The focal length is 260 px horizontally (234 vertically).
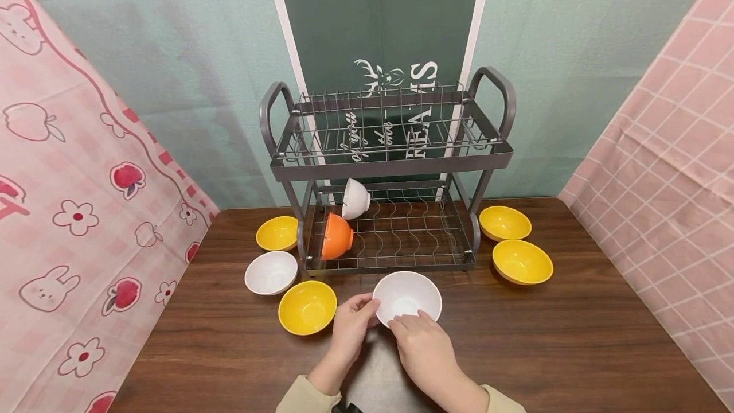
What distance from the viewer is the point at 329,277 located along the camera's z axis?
60.6 centimetres

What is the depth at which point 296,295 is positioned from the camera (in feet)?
1.678

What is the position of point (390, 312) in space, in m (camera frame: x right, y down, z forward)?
(0.050, 0.203, 0.459)

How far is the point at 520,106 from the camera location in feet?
1.828

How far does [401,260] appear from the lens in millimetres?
638

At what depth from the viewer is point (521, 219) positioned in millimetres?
613

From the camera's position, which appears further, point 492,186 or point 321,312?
point 492,186

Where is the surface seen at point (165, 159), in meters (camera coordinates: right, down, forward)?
(-0.451, -0.121, 0.609)

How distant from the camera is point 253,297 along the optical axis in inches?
23.09

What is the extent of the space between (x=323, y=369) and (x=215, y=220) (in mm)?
587

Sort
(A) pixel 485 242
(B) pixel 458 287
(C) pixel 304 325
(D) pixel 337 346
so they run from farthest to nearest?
(A) pixel 485 242 > (B) pixel 458 287 > (C) pixel 304 325 > (D) pixel 337 346

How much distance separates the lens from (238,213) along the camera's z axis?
0.801 metres

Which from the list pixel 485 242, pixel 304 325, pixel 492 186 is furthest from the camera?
pixel 492 186

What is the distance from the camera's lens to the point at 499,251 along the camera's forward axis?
562 mm

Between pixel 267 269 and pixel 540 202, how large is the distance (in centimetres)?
74.1

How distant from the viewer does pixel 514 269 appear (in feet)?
1.781

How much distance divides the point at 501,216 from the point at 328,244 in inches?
16.41

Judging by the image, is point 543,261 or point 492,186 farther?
point 492,186

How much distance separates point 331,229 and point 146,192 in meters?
0.400

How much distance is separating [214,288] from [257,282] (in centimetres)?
13.8

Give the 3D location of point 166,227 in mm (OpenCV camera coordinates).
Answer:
(-438, 50, 593)

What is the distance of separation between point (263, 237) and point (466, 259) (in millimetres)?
479

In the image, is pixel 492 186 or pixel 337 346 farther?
pixel 492 186
